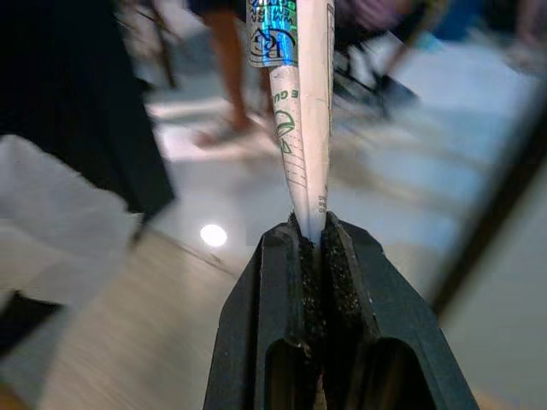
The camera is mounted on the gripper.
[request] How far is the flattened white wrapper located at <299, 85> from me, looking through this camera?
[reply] approximately 97 mm
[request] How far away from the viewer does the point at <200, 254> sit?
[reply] approximately 1026 mm
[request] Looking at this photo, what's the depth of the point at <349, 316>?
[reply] approximately 63 mm
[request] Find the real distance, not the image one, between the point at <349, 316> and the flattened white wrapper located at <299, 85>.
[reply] approximately 64 mm
